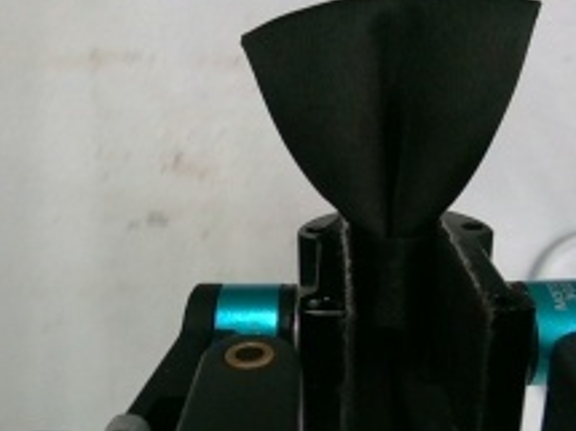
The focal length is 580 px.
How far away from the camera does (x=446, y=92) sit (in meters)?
0.081

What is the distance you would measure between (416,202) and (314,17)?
0.099ft

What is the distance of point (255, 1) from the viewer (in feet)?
1.145

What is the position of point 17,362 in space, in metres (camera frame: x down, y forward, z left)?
(0.052, 0.208, 0.094)

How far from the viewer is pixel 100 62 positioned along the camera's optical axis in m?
0.295

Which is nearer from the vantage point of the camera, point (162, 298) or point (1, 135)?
point (162, 298)

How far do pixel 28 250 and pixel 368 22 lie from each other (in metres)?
0.193

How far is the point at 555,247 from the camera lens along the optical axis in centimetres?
28.8

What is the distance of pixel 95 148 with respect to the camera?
0.870 ft

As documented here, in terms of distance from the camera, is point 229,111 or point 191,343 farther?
point 229,111

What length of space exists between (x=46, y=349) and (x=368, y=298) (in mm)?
158

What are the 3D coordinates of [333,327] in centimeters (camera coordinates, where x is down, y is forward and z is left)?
(1.5, 7.4, -0.6)

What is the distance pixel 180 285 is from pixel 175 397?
0.168 metres

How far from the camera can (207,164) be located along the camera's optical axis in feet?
0.898

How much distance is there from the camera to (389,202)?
0.088 m

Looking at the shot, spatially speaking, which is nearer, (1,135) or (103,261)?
(103,261)

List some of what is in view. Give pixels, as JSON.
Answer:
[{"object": "black bow tie", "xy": [392, 92]}]

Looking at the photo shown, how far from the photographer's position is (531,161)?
0.325m
